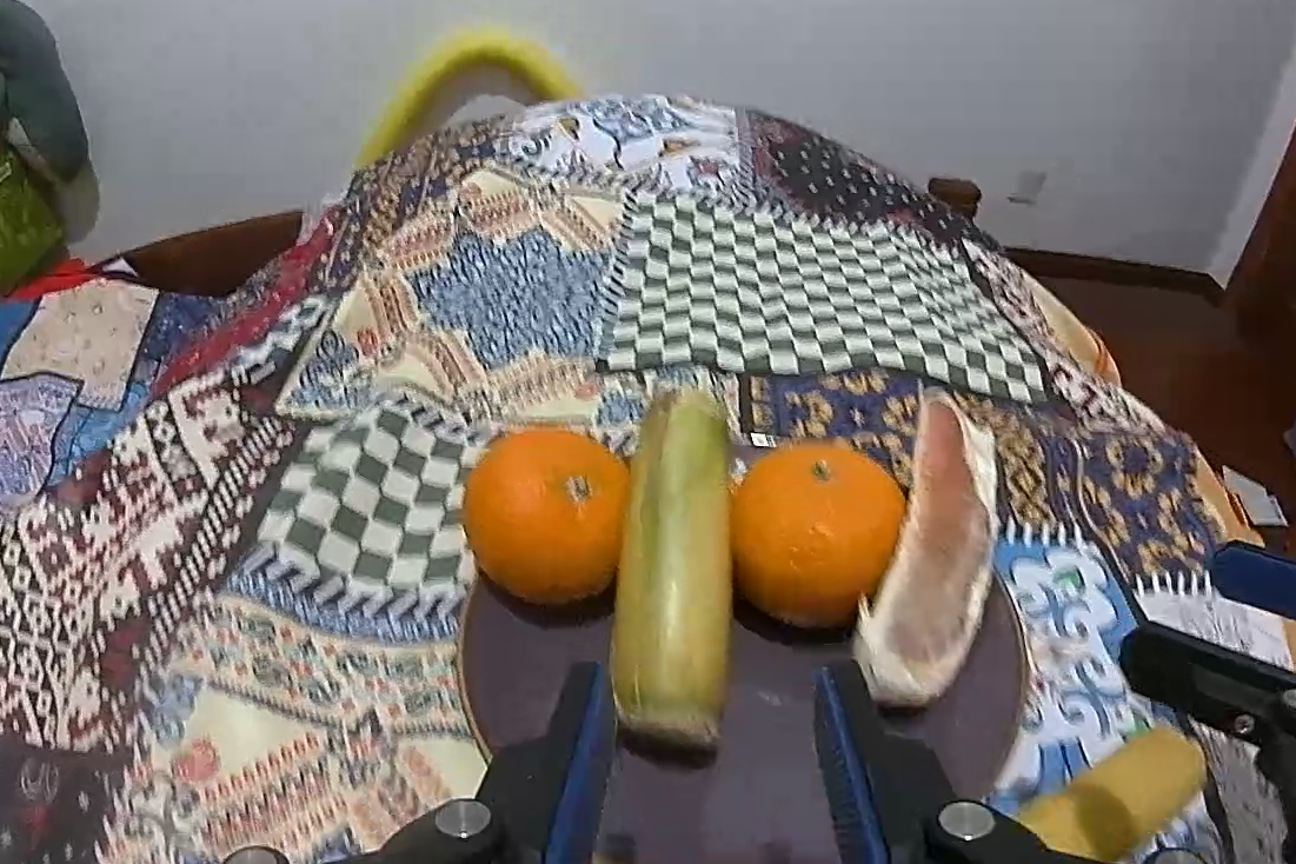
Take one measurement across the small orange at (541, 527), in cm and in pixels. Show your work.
True span ≈ 5.9 cm
Edge pixels: (532, 601), (554, 429)
Span in pixels = √((554 − 532)² + (601 − 429)²) = 173 px
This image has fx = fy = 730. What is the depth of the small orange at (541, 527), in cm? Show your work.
Depth = focal length × true span ÷ span in pixels = 730 × 5.9 ÷ 173 = 24.9 cm
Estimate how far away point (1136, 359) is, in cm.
157.1
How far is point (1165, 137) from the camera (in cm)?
148.0
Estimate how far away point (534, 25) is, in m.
1.092
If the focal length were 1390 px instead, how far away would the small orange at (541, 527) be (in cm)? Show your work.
Depth = focal length × true span ÷ span in pixels = 1390 × 5.9 ÷ 173 = 47.4 cm
